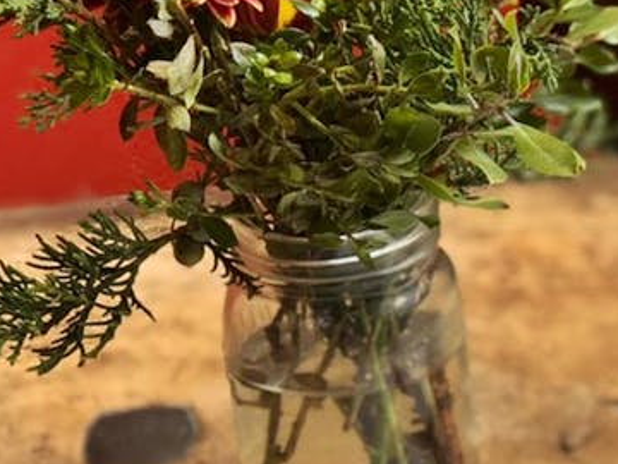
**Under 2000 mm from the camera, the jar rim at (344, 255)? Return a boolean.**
true

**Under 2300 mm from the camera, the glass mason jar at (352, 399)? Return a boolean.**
true

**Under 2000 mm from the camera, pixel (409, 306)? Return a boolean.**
true

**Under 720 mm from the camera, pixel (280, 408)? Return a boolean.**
false

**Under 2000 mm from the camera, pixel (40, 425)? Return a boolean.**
true

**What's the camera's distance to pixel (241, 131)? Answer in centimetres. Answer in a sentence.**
The range from the camera to pixel (241, 131) is 93.1 cm.

